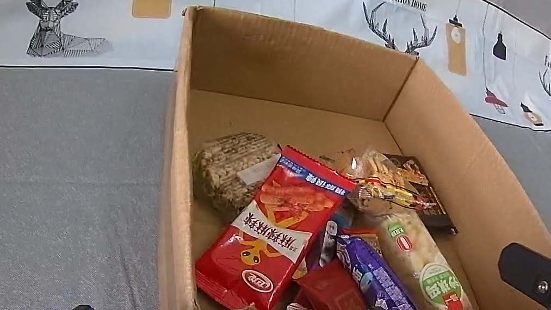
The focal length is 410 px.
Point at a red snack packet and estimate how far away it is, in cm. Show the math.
Position in the image: (248, 267)
Opposite edges: (240, 213), (303, 254)
Apparent size = sqrt((303 - 240)^2 + (254 - 213)^2) = 75 px
Real size ≈ 5.3 cm
Depth = focal length * real size / apparent size = 410 * 5.3 / 75 = 29.0 cm
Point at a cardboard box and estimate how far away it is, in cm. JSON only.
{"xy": [317, 91], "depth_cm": 44.7}
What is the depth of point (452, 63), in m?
0.70
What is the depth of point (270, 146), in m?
0.35
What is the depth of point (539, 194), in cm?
51.9
